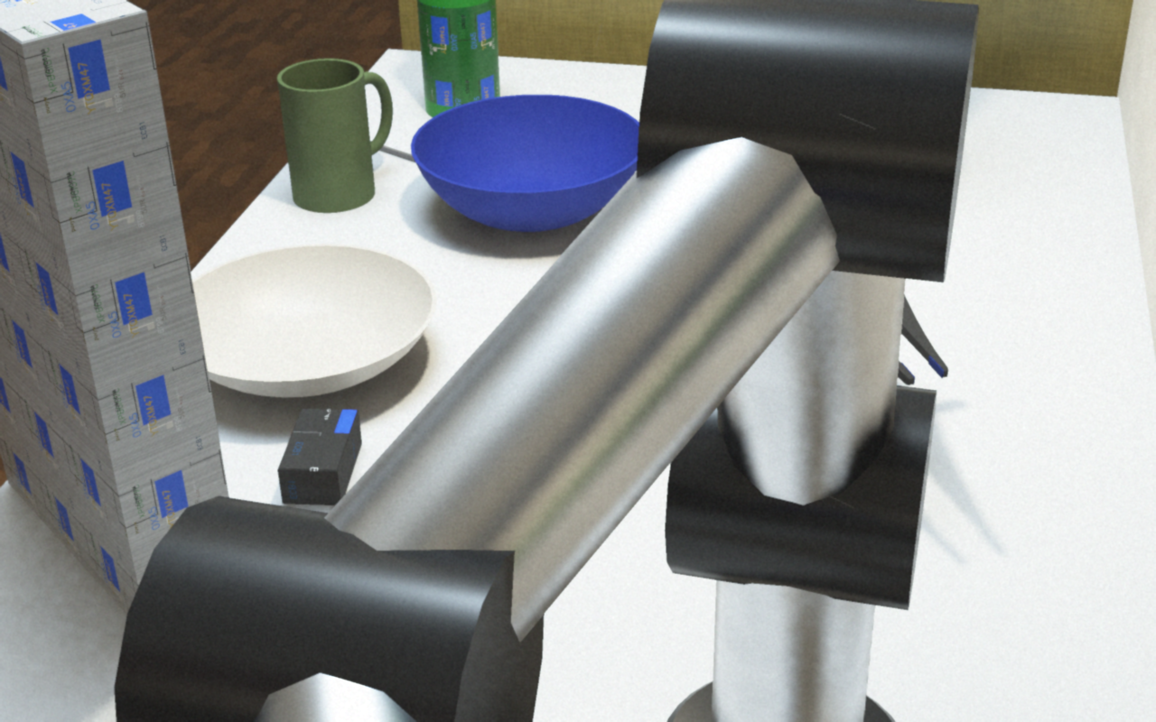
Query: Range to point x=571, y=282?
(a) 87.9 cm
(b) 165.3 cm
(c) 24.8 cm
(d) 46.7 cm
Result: d
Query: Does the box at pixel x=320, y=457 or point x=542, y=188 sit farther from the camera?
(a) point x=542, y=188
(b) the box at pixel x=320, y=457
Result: a
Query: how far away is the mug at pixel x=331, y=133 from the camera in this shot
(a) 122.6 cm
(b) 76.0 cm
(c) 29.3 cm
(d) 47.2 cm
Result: a
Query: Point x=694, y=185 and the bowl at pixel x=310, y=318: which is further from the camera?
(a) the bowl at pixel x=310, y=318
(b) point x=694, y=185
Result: a
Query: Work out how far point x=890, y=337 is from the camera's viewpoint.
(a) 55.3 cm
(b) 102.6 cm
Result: a
